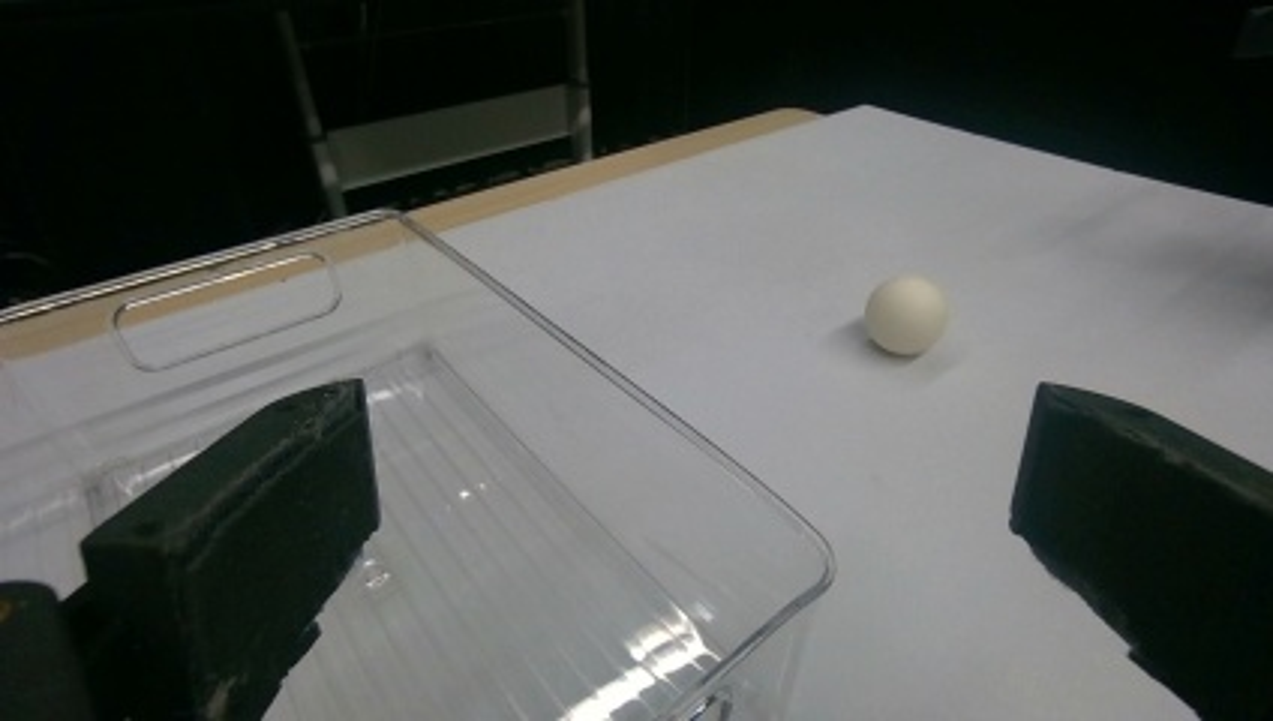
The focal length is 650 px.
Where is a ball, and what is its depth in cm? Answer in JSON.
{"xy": [905, 316], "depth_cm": 32.0}
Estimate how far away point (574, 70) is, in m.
1.818
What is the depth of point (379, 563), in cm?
24.0
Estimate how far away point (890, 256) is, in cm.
43.4
